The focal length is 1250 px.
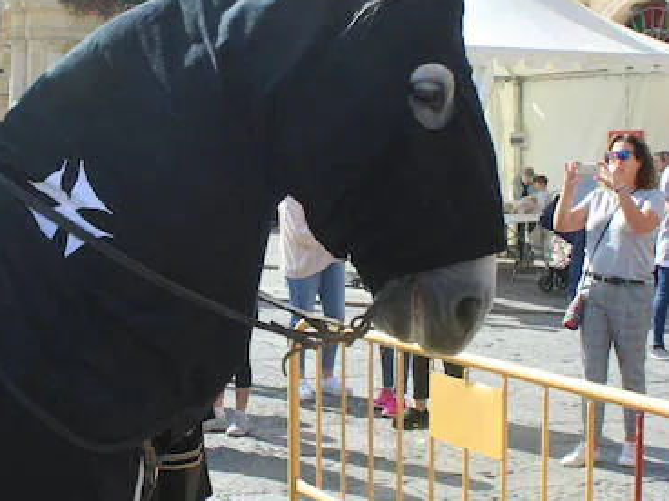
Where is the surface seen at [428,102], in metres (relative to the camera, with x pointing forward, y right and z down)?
(2.16, 0.16, -0.25)

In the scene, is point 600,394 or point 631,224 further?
point 631,224

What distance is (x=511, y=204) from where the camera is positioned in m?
17.8

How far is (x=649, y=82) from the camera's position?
1834 centimetres

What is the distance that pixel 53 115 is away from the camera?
2.31 meters

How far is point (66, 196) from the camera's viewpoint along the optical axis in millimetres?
2243

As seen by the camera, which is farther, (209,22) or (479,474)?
(479,474)

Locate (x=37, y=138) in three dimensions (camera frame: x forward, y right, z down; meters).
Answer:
(2.28, -0.56, -0.21)

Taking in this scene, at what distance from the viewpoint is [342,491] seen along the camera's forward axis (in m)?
5.75

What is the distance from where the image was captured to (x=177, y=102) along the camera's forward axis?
2.23 m

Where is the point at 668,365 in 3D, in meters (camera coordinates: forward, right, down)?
(10.89, 2.74, 0.95)

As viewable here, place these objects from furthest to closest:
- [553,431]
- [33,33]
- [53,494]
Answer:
[33,33], [553,431], [53,494]

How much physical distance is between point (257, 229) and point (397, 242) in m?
0.28

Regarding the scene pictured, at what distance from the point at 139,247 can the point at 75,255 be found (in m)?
0.11

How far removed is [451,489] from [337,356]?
2.63m

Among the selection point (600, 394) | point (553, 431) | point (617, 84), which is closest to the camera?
point (600, 394)

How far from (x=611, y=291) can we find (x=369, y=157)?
5.43 m

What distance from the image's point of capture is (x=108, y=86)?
2.29 m

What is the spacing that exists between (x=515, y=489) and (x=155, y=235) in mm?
4629

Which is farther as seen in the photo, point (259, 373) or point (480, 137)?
point (259, 373)

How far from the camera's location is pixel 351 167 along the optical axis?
7.15 ft

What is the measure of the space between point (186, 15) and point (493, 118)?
672 inches

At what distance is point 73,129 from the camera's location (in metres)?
2.29
